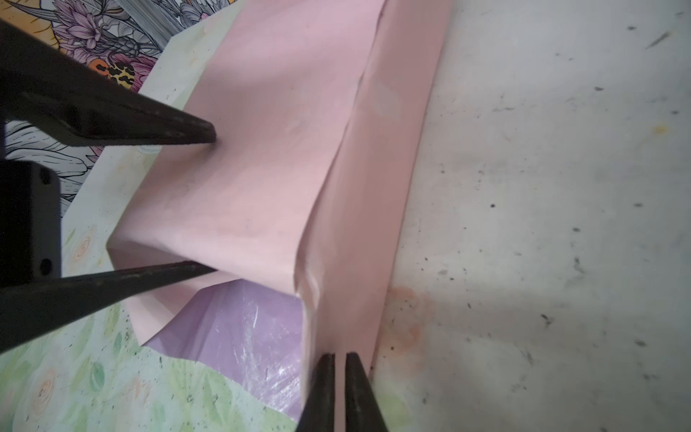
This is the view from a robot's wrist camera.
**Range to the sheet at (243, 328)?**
Approximately 6.8 in.

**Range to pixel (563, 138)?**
Approximately 4.9 in.

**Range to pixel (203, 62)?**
Approximately 16.2 in.

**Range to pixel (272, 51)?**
Approximately 5.1 in.

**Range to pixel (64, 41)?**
Approximately 19.0 in.

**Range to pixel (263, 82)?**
Approximately 4.7 in.

